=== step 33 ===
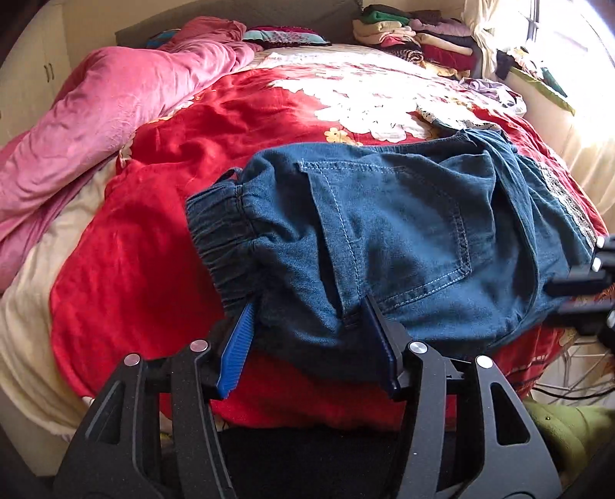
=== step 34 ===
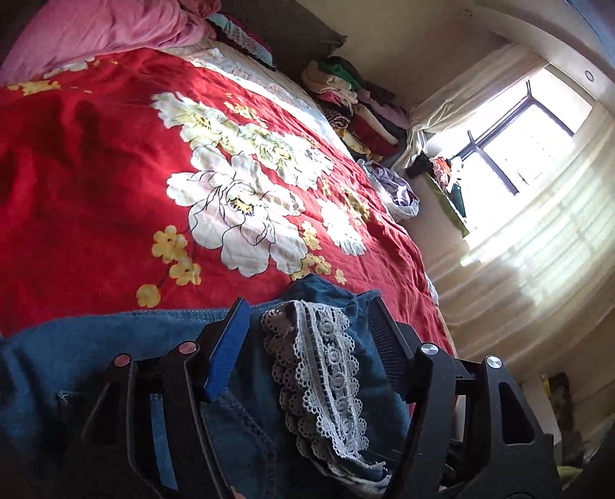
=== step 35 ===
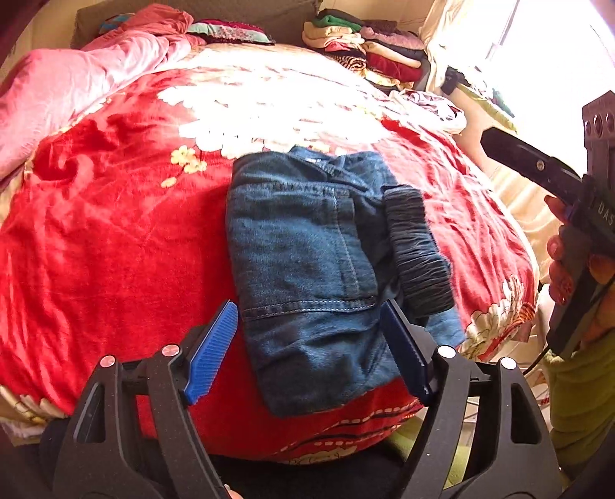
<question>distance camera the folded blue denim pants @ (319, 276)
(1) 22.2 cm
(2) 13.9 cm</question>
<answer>(2)</answer>
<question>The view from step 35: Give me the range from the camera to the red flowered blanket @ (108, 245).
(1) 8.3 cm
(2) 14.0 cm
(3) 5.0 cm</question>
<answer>(2)</answer>
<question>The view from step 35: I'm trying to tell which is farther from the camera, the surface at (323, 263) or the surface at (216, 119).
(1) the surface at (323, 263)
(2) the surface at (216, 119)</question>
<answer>(2)</answer>
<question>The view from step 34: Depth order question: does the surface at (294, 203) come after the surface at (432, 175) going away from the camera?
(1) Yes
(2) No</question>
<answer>(2)</answer>
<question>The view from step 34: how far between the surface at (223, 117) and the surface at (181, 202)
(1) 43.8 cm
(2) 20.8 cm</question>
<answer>(2)</answer>
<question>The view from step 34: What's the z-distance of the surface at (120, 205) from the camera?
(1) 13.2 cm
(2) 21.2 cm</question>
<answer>(1)</answer>
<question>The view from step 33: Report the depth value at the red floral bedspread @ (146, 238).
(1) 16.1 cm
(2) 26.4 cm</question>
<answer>(1)</answer>
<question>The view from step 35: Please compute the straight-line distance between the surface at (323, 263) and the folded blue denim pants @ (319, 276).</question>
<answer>1.0 cm.</answer>
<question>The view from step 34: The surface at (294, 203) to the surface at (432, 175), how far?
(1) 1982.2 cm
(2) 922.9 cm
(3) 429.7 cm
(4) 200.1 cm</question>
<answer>(4)</answer>
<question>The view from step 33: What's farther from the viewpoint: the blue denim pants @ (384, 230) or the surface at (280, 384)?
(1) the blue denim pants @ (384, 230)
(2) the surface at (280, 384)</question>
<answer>(1)</answer>
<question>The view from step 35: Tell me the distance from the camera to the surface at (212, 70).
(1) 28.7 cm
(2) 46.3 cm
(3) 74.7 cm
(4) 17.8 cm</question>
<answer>(2)</answer>
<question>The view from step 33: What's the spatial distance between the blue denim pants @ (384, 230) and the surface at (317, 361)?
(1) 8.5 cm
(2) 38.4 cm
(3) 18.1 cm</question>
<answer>(1)</answer>
